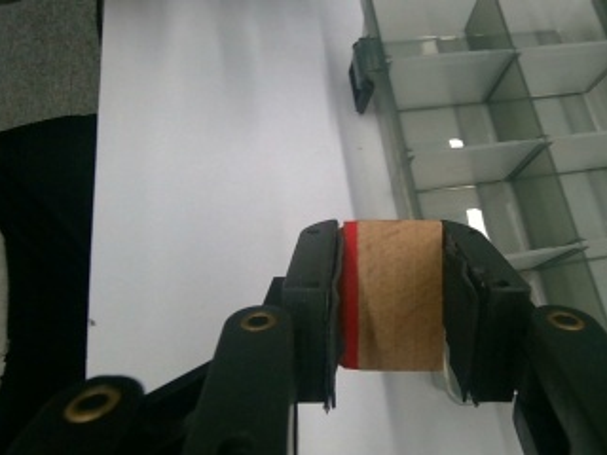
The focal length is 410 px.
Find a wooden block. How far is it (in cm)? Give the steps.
Location: (391, 325)
Edge pixels: (392, 222), (392, 370)
Size in the image = 370 - 222 = 148 px
Physical size ≈ 3.0 cm
Distance = focal length × physical size / size in the image = 410 × 3.0 / 148 = 8.3 cm
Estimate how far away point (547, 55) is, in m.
0.201
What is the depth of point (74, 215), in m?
0.291
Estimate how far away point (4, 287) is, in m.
0.245
